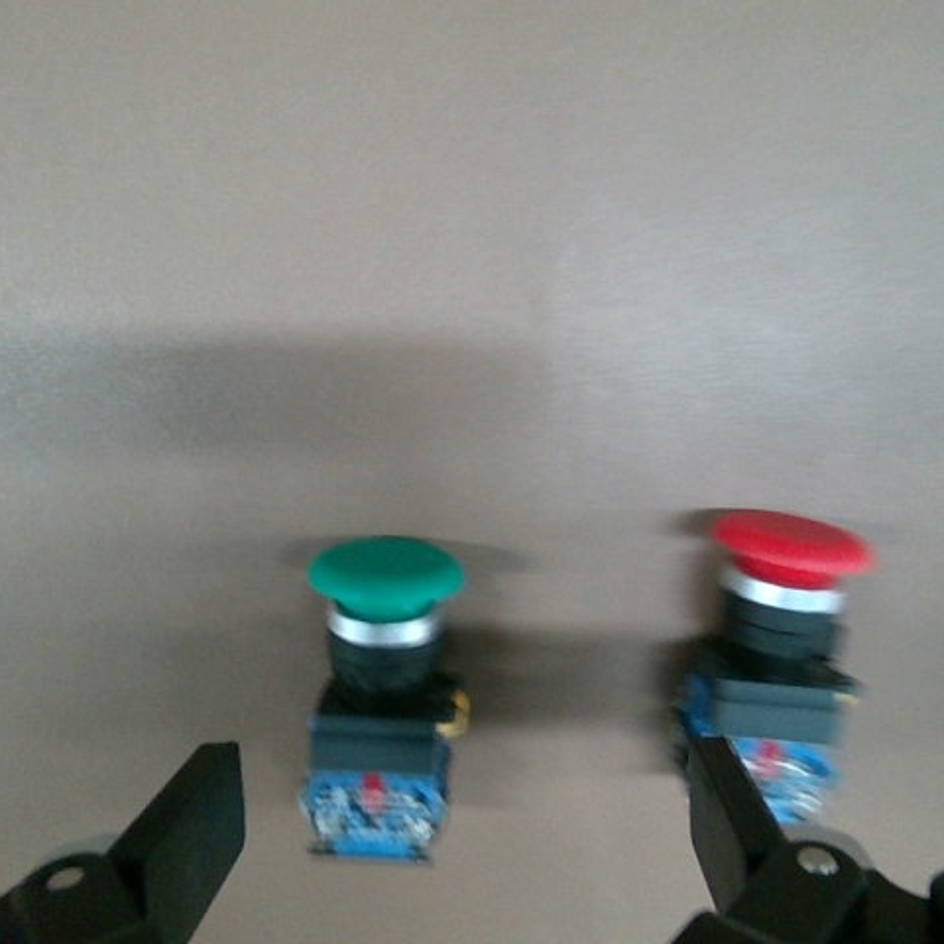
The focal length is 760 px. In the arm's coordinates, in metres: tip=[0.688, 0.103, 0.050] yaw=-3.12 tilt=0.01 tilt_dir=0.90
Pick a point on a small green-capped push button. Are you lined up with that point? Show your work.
Small green-capped push button: at (382, 579)
Spot straight below the gripper: (476, 662)
Error right in the image ≈ -0.021 m
Error up in the image ≈ 0.032 m
Image right, in the arm's axes = (cos(yaw), sin(yaw)) = (cos(-3.12), sin(-3.12)) = (-1.000, -0.022)
Image up, in the arm's axes = (-sin(yaw), cos(yaw)) = (0.022, -1.000)
Move = error right * image right + error up * image up = -0.021 * (-1.000, -0.022) + 0.032 * (0.022, -1.000) = (0.022, -0.032) m
Target = tip + move = (0.688, 0.103) + (0.022, -0.032) = (0.710, 0.071) m
Distance to move = sqrt(0.022^2 + (-0.032)^2) = 0.039 m
Lined up (within 0.02 m)? 0.039 >= 0.02, so no
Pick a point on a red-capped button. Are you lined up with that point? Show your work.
Red-capped button: at (797, 551)
Spot straight below the gripper: (476, 662)
Error right in the image ≈ 0.079 m
Error up in the image ≈ 0.038 m
Image right, in the arm's axes = (cos(yaw), sin(yaw)) = (cos(-3.12), sin(-3.12)) = (-1.000, -0.022)
Image up, in the arm's axes = (-sin(yaw), cos(yaw)) = (0.022, -1.000)
Move = error right * image right + error up * image up = 0.079 * (-1.000, -0.022) + 0.038 * (0.022, -1.000) = (-0.078, -0.040) m
Target = tip + move = (0.688, 0.103) + (-0.078, -0.040) = (0.610, 0.063) m
Distance to move = sqrt((-0.078)^2 + (-0.040)^2) = 0.088 m
Lined up (within 0.02 m)? 0.088 >= 0.02, so no
